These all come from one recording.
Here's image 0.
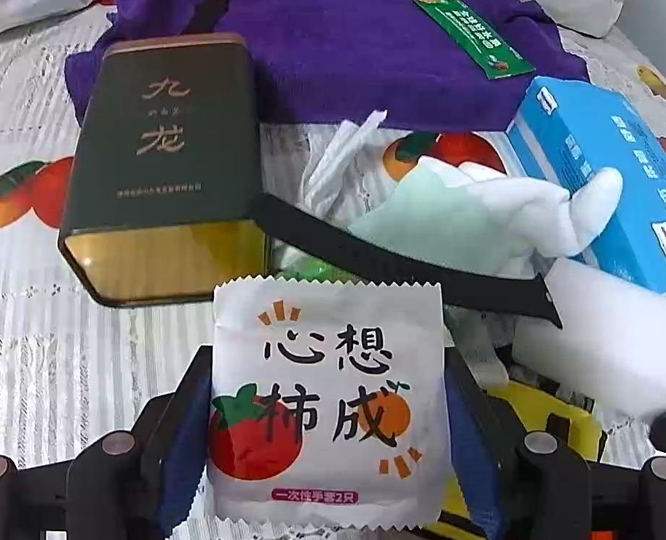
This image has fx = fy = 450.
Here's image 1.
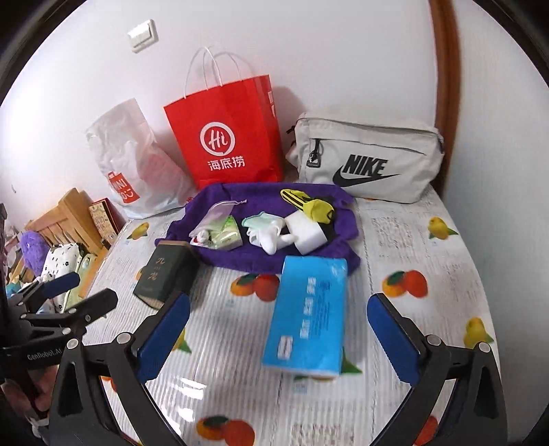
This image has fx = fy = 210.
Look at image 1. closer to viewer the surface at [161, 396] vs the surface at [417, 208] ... surface at [161, 396]
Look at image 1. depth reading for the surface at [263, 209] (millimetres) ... 467
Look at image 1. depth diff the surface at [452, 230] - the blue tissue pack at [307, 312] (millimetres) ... 105
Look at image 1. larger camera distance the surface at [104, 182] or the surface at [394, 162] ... surface at [104, 182]
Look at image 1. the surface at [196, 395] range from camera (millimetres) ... 215
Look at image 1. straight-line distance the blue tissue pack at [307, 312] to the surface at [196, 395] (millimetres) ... 203
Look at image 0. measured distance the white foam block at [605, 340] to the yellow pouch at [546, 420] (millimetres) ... 43
